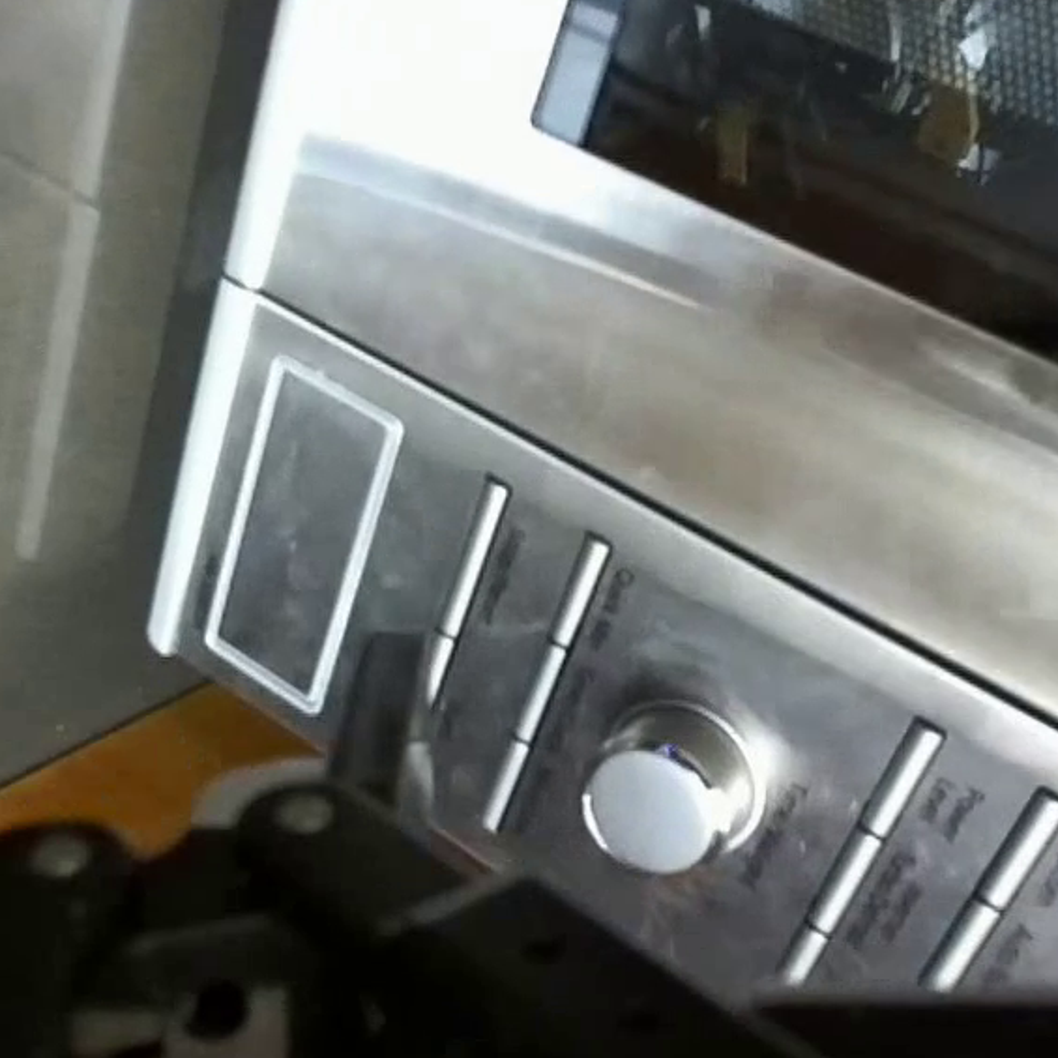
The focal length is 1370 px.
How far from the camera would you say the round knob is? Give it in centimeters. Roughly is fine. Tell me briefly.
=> It's about 23 centimetres away.
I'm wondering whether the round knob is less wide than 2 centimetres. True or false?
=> False
